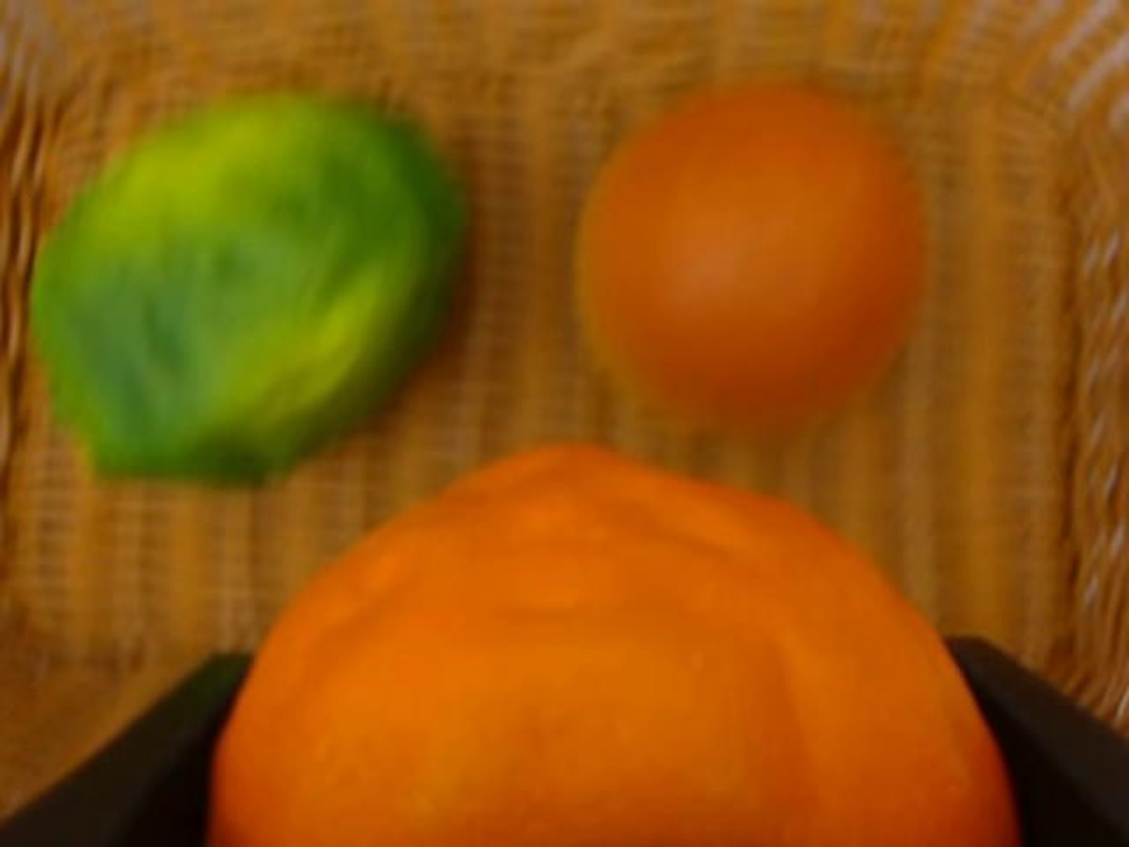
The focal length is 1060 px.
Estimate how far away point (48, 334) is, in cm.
18.5
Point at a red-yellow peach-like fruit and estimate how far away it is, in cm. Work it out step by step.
Pixel: (750, 247)
Edges: (577, 254), (923, 254)
Apparent span = 923 - 577 = 346 px
Real span: about 6.3 cm
Distance from the camera = focal length * real span / apparent span = 1060 * 6.3 / 346 = 19.3 cm
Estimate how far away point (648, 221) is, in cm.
18.6
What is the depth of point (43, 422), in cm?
24.2
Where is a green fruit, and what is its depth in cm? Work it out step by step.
Pixel: (239, 284)
Edges: (64, 422), (430, 145)
Apparent span = sqrt((430 - 64)^2 + (422 - 145)^2) = 459 px
Real span: about 8.2 cm
Distance from the camera = focal length * real span / apparent span = 1060 * 8.2 / 459 = 18.9 cm
